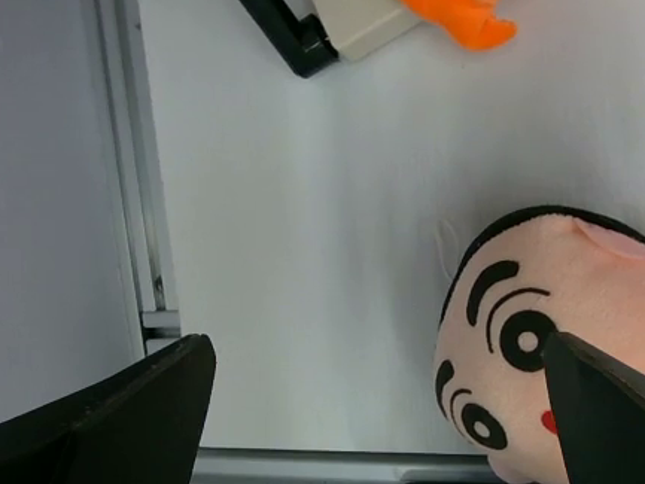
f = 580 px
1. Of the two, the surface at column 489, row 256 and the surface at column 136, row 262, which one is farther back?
the surface at column 136, row 262
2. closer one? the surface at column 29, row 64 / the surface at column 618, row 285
the surface at column 618, row 285
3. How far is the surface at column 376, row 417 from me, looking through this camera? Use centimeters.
32.1 cm
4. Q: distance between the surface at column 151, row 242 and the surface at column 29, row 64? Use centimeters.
13.1 cm
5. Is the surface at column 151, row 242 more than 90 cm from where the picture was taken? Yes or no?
no
